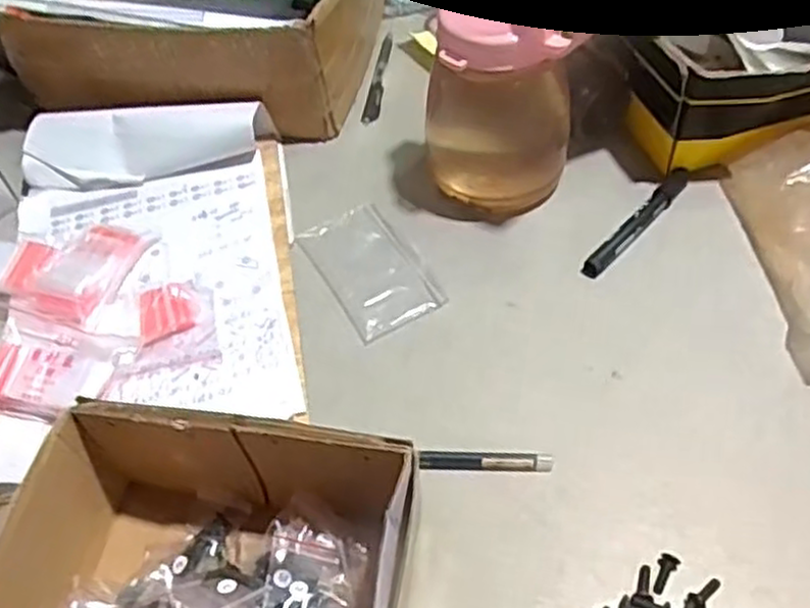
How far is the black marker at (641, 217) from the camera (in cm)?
61.4
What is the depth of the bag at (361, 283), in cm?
60.6
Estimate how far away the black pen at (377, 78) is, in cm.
76.0
